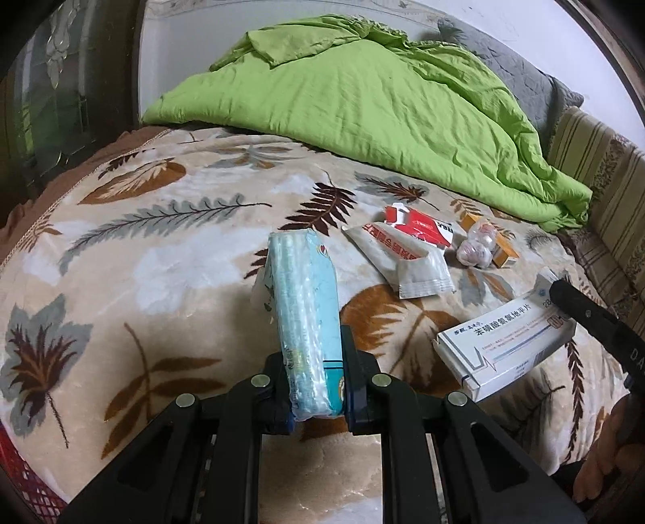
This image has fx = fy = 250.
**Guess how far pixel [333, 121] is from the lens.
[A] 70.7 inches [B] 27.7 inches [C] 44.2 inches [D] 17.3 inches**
D

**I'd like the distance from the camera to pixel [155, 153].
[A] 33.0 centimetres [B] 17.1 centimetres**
A

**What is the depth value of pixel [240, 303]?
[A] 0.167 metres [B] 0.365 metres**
A

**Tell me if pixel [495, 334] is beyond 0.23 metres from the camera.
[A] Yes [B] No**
B

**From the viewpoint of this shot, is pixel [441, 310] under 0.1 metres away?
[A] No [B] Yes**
A

